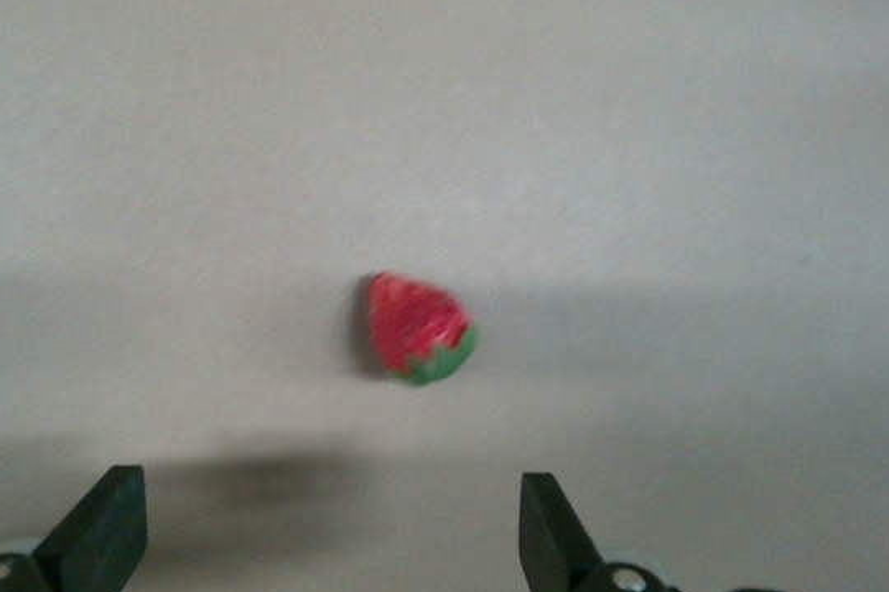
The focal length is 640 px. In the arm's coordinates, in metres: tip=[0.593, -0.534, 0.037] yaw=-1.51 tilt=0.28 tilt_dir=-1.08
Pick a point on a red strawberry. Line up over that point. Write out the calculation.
Red strawberry: at (422, 329)
Where the gripper would land: (311, 467)
Gap right in the image: about 0.030 m
Gap up in the image: about 0.044 m
Image right, in the arm's axes = (cos(yaw), sin(yaw)) = (cos(-1.51), sin(-1.51)) = (0.061, -0.998)
Image up, in the arm's axes = (-sin(yaw), cos(yaw)) = (0.998, 0.061)
Move = gap right * image right + gap up * image up = 0.030 * (0.061, -0.998) + 0.044 * (0.998, 0.061) = (0.046, -0.027) m
Goal = tip + move = (0.593, -0.534) + (0.046, -0.027) = (0.639, -0.561) m
Length of the move = sqrt(0.046^2 + (-0.027)^2) = 0.053 m
Lined up before the move (within 0.02 m)? 0.053 >= 0.02, so no
